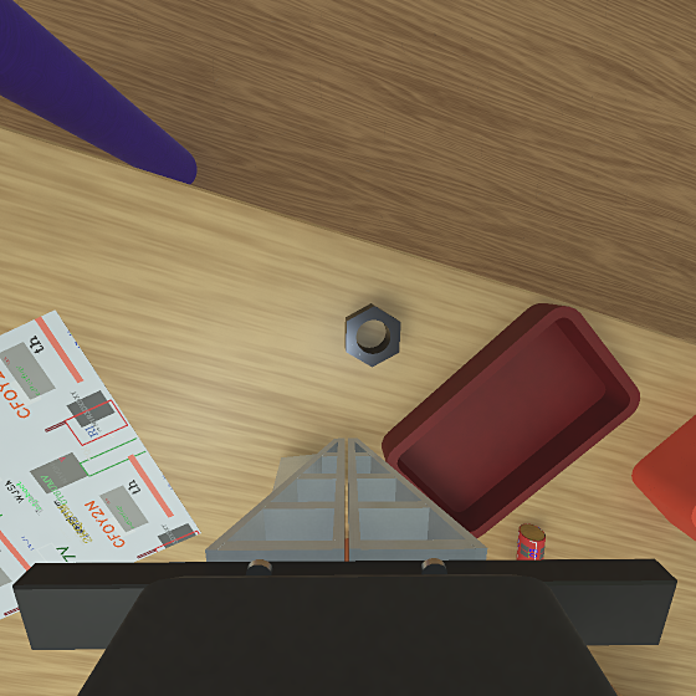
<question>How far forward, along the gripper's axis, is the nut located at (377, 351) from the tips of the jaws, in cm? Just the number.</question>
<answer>13</answer>
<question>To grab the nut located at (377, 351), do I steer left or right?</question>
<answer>right</answer>
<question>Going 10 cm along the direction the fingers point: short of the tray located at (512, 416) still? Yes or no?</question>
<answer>yes</answer>
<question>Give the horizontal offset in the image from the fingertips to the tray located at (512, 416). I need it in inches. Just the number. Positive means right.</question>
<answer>5</answer>
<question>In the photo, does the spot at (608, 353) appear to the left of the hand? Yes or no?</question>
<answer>no</answer>
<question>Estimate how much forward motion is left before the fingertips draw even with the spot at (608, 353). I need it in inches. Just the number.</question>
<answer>5</answer>
